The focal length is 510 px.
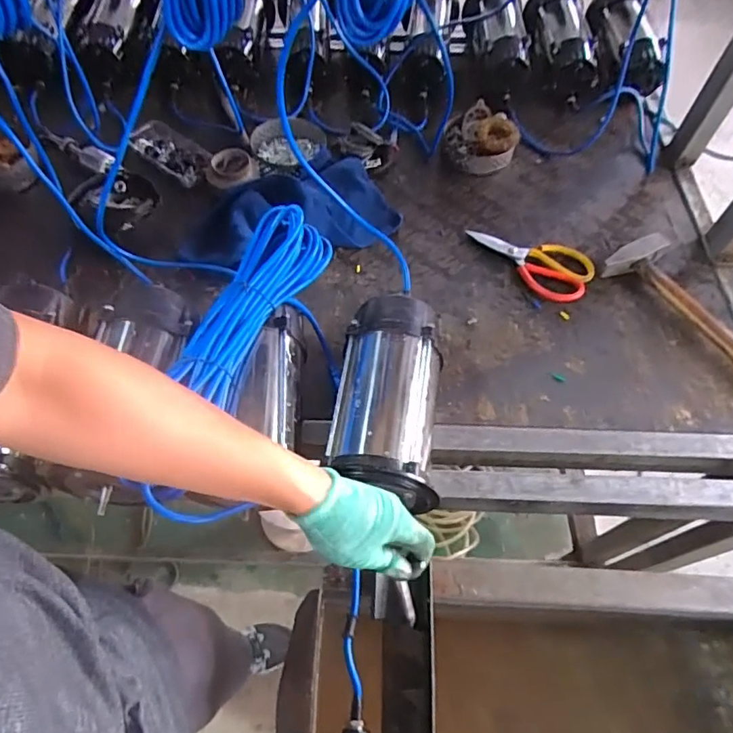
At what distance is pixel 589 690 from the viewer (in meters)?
0.670

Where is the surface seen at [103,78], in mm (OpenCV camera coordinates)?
(-522, -564, 1045)

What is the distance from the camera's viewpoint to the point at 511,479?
64.2 centimetres

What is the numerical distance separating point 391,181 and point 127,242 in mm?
484

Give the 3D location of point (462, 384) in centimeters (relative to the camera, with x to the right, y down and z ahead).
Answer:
(13.3, 2.8, 72.6)

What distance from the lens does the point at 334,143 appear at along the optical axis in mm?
983

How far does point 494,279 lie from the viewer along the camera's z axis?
32.57 inches

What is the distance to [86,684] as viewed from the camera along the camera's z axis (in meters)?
0.329

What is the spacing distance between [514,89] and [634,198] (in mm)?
325

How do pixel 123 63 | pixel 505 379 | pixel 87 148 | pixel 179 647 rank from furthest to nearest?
pixel 123 63 → pixel 87 148 → pixel 505 379 → pixel 179 647

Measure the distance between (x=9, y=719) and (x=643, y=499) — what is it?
65.4 centimetres

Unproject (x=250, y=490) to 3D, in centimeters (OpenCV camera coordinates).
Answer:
(-9.6, 10.2, 40.9)

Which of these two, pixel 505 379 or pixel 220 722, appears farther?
pixel 220 722

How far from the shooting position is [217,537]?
1.296m

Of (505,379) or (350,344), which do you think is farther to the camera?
(505,379)

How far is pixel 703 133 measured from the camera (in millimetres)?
917

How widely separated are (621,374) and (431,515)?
0.755 meters

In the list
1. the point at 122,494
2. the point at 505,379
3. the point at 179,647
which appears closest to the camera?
the point at 179,647

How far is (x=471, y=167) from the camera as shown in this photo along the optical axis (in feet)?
3.187

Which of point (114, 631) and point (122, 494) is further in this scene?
point (122, 494)

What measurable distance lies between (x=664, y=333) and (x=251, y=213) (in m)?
0.647

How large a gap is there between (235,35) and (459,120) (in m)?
0.443

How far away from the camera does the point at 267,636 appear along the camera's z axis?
117.2cm
